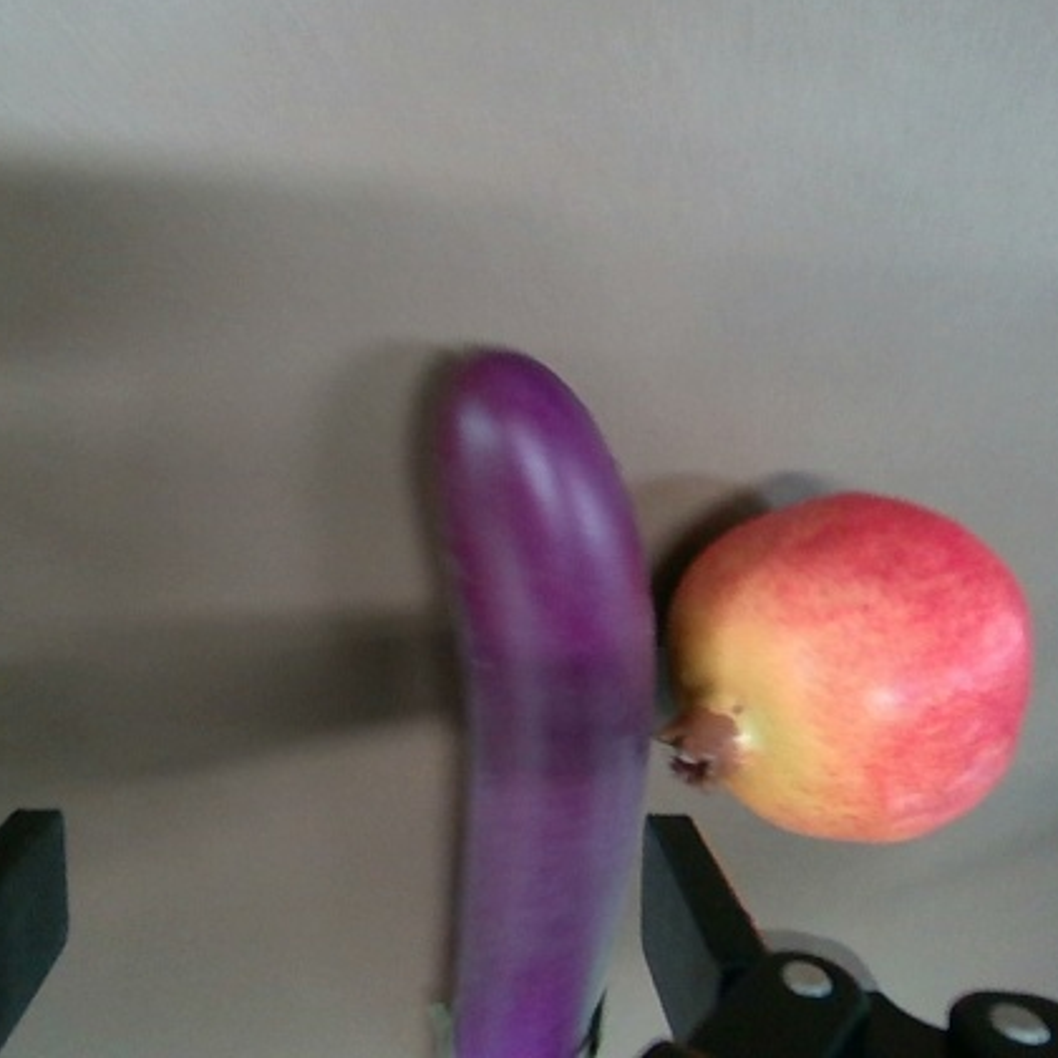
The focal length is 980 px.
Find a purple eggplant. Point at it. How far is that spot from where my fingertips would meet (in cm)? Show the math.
Where the fingertips would meet: at (357, 833), depth ≈ 16.4 cm
Purple eggplant: at (537, 517), depth ≈ 18.5 cm
Forward = object depth - fingertip depth = 18.5 - 16.4 = 2.1 cm
Right of the fingertips ≈ 3.3 cm
Down from the fingertips ≈ -5.2 cm
Straight-line distance = √(forward² + right² + down²) = √(2.1² + 3.3² + (-5.2)²) = 6.5 cm
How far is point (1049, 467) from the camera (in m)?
0.296
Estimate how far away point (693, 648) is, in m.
0.229
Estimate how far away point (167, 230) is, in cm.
17.1
